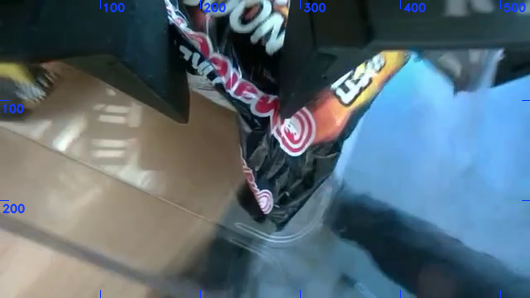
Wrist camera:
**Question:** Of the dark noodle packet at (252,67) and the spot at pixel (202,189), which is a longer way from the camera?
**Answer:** the spot at pixel (202,189)

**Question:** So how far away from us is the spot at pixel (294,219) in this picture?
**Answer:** about 5.8 inches

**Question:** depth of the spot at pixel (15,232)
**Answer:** about 4.3 inches

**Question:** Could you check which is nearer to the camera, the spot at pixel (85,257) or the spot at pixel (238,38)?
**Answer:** the spot at pixel (238,38)

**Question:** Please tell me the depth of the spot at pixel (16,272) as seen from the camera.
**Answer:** about 4.2 inches

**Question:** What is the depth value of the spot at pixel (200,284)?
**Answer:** about 5.0 inches

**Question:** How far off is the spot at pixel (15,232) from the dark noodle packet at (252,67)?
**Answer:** about 4.6 inches

